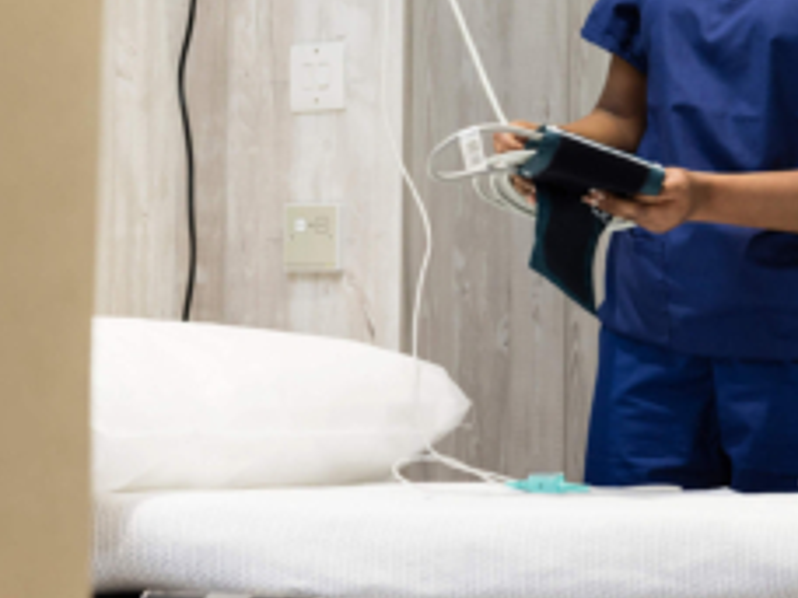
Tell me how far into the scene the white pillow at pixel (257, 407) sits, measured from the camera. About 3.30 meters.
What is the distance between the camera and the woman in navy scrubs at pixel (764, 134)? About 3.63 meters.
Estimate depth: the point at (131, 246). About 4.10 meters.
What's the distance from my viewpoint to the white mattress at pixel (558, 547)? About 2.87 meters.
